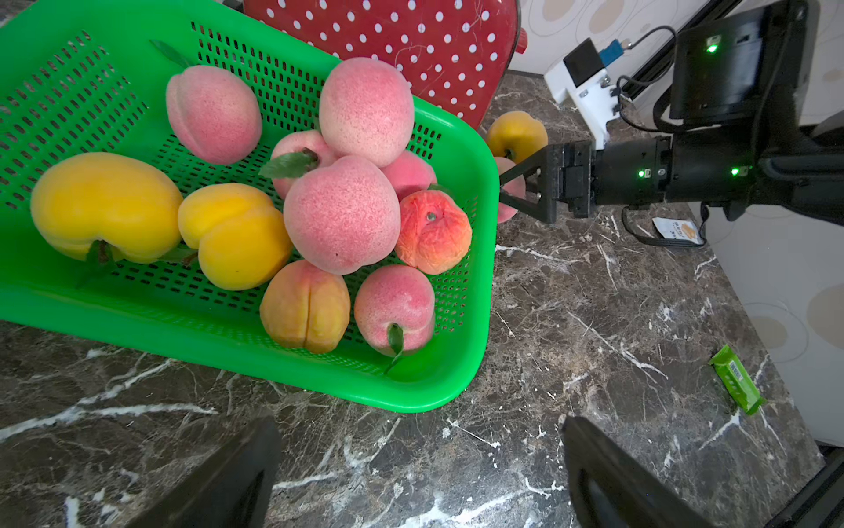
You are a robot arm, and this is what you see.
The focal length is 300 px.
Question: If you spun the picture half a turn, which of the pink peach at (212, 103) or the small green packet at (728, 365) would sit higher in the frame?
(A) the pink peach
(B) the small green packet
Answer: B

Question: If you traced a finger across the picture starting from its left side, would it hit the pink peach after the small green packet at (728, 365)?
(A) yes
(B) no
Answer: B

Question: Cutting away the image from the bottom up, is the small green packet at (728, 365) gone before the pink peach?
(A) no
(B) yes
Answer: B

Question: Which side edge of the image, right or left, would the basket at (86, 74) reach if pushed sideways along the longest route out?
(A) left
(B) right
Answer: B

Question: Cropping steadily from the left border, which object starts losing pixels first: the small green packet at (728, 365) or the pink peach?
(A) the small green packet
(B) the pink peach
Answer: B

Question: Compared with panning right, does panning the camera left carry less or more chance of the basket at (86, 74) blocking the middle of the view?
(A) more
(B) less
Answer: A

